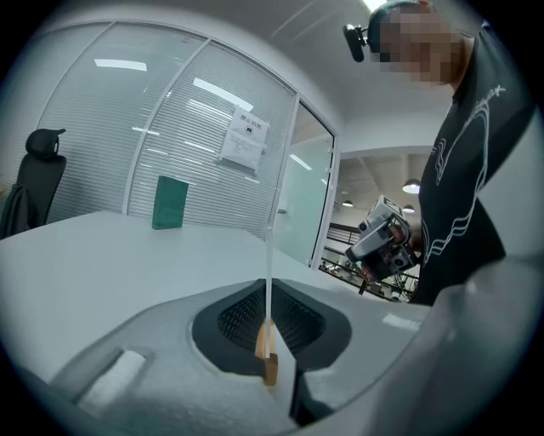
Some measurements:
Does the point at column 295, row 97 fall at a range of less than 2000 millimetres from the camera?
Yes.
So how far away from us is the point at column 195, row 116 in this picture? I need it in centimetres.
69.3 centimetres.
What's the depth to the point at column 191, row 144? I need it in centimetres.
72.8 centimetres.
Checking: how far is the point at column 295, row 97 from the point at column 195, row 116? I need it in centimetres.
116.1 centimetres.
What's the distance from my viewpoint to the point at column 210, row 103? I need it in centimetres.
72.7 centimetres.
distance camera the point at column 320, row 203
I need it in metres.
1.824 metres.
